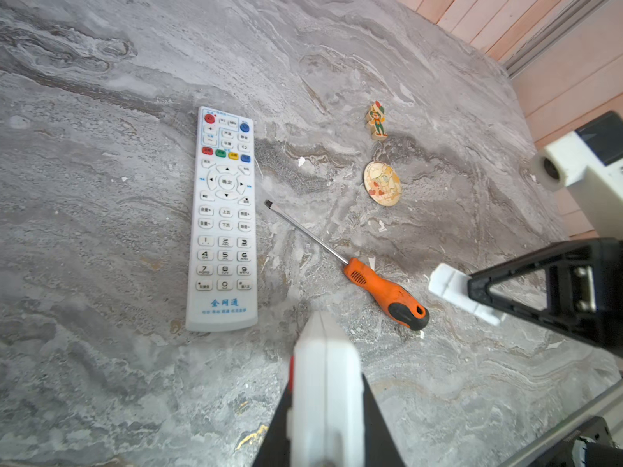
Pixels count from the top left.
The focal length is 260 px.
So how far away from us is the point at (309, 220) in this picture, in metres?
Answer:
The camera is 0.272m from the point at (309, 220).
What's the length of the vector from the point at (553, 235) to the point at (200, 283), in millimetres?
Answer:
Just about 648mm.
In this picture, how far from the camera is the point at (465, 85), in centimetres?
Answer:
Roughly 53.0cm from the viewpoint.
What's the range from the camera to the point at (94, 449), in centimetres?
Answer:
I'd say 16.0cm.
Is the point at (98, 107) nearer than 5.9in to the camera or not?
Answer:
nope
